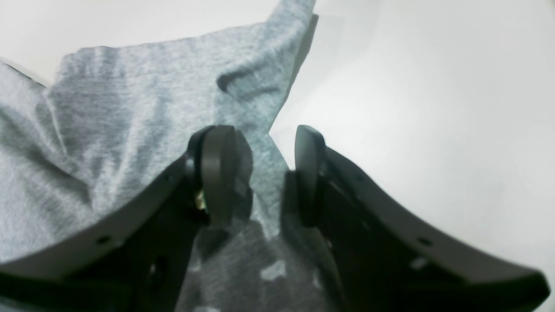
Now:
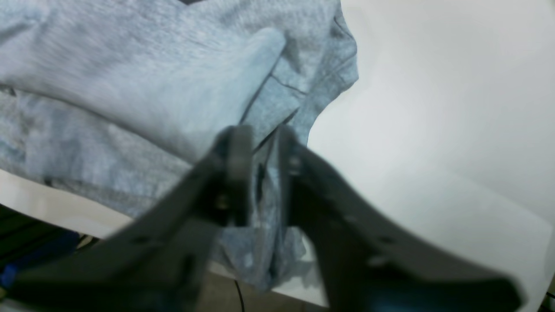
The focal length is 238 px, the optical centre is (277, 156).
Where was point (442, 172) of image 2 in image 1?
out of view
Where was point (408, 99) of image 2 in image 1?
out of view
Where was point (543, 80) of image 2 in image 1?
out of view
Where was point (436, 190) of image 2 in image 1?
out of view
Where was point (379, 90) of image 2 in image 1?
out of view
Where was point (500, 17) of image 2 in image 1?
out of view
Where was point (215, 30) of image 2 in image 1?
out of view
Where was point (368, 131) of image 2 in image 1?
out of view
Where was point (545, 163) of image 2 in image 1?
out of view
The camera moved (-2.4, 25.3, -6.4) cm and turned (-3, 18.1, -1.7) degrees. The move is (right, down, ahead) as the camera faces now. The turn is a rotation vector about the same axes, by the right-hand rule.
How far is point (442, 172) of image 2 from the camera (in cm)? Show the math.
Match in image 1: out of view, so can't triangulate
Estimated depth ~ 21.8 cm
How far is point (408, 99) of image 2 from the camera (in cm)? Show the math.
Match in image 1: out of view, so can't triangulate
Estimated depth ~ 21.2 cm
